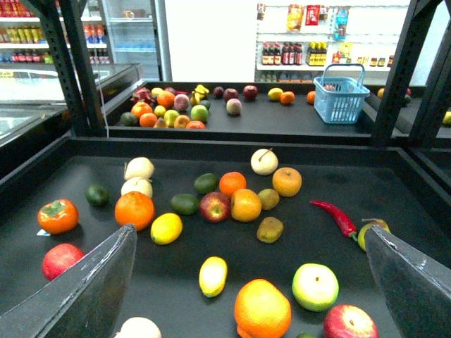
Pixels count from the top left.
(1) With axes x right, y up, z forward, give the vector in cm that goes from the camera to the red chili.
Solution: [29.3, -11.4, 73.4]
